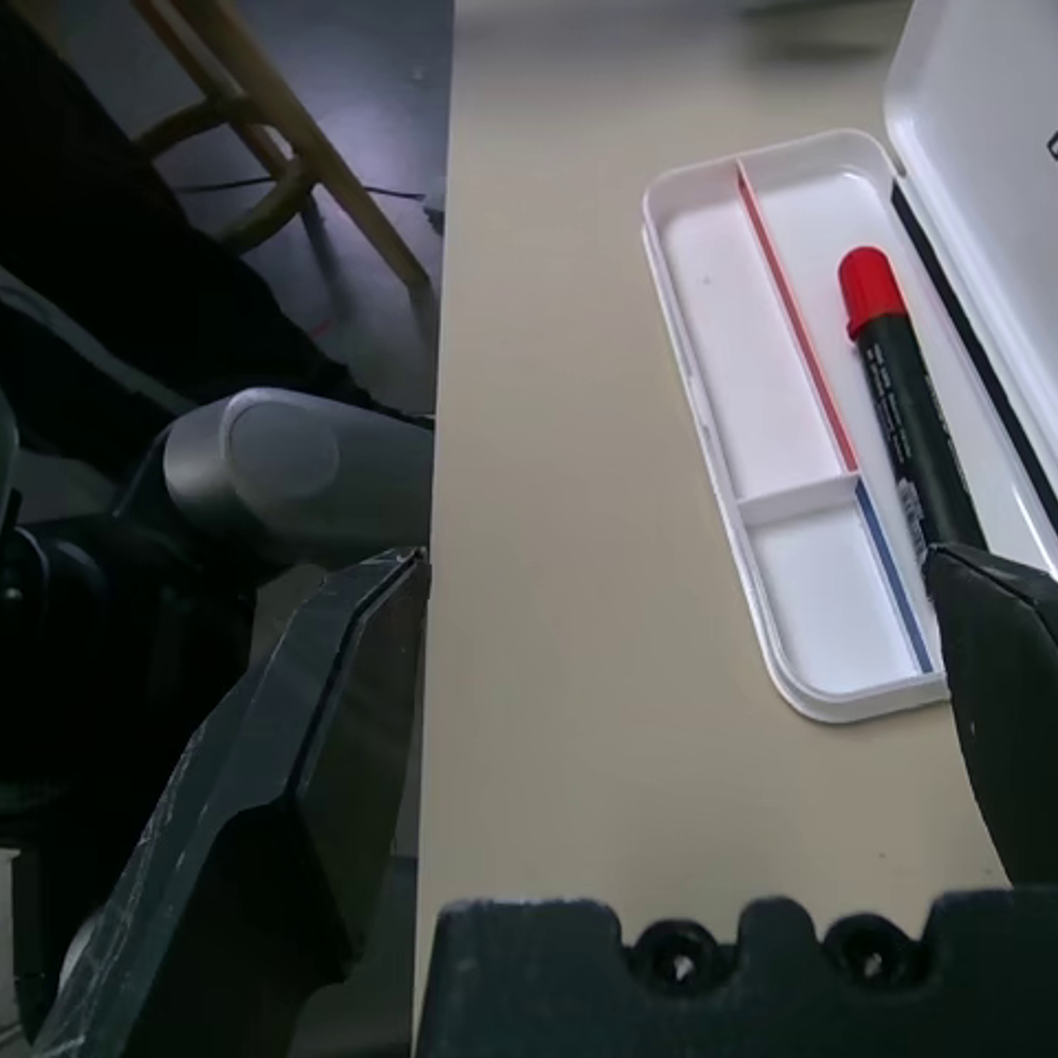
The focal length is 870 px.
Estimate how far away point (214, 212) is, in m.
1.481
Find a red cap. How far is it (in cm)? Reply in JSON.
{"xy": [869, 281], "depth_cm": 27.0}
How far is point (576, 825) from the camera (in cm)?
21.7
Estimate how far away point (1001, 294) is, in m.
0.253
